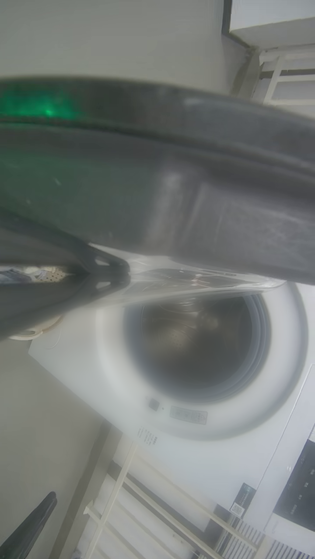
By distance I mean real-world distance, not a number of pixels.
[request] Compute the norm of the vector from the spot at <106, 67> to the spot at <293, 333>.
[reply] 86.2 cm
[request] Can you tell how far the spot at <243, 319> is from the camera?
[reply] 44.0 cm
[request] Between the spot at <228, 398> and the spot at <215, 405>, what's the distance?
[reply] 3.2 cm
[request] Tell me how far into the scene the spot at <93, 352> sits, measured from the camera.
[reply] 55.8 cm
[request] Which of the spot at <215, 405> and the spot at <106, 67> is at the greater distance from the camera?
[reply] The spot at <106, 67>
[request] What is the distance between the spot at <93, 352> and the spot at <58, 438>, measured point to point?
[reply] 71.1 cm
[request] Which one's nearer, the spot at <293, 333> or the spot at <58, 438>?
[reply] The spot at <293, 333>
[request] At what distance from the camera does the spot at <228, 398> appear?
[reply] 42.5 cm
